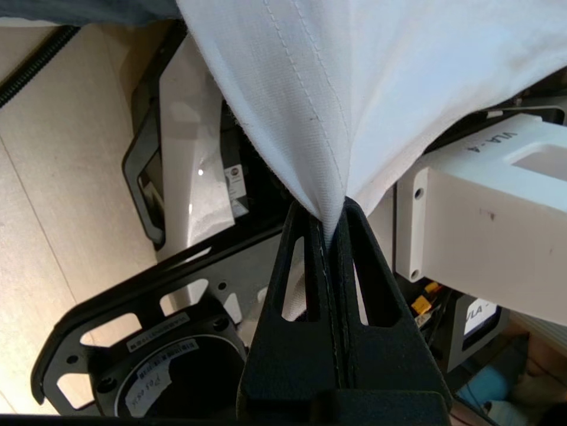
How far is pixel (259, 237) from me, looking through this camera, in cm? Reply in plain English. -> It's about 26.4 centimeters away.
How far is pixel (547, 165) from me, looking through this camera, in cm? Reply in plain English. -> It's about 34.1 centimeters away.
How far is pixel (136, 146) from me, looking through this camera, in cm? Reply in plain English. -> It's about 54.8 centimeters away.
